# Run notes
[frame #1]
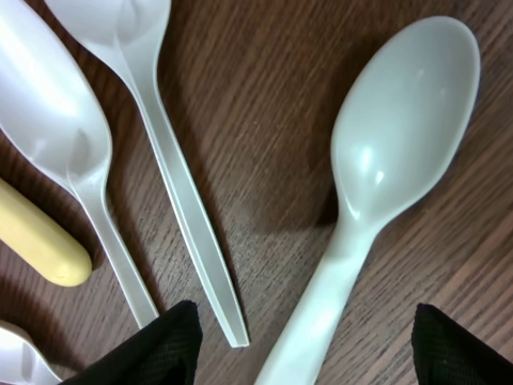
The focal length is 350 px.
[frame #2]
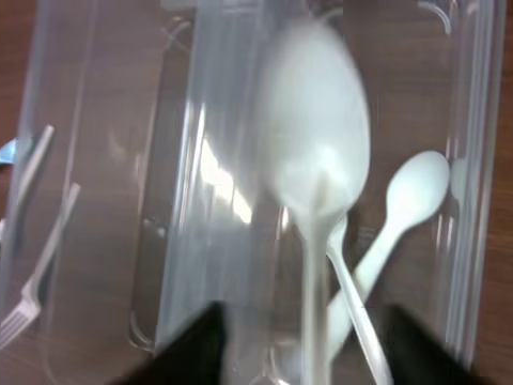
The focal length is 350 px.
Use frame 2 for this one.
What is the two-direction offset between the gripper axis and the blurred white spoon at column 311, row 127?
right 0.1 in; up 0.3 in
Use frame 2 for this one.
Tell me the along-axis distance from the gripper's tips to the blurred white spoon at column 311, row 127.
~7.2 in
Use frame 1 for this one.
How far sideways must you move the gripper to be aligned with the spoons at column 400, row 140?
right 1.0 in
